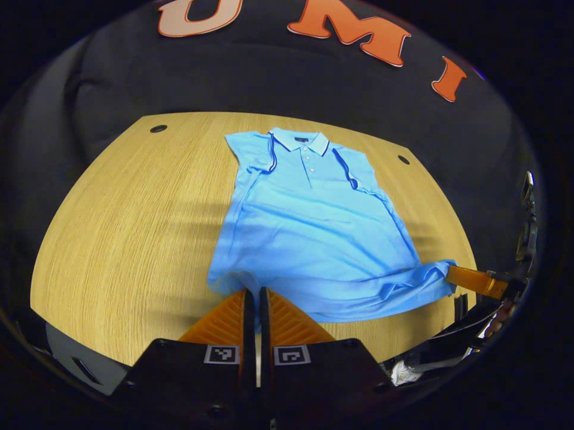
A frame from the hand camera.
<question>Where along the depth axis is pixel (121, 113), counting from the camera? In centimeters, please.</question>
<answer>About 41.1 centimeters.</answer>
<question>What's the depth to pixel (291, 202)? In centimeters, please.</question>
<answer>About 33.6 centimeters.</answer>
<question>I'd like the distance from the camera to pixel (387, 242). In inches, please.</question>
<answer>About 12.8 inches.</answer>
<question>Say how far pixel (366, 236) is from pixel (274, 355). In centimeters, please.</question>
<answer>About 30.2 centimeters.</answer>
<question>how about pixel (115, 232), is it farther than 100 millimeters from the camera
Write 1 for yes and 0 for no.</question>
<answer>1</answer>
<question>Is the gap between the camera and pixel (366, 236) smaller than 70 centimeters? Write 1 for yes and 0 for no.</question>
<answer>1</answer>
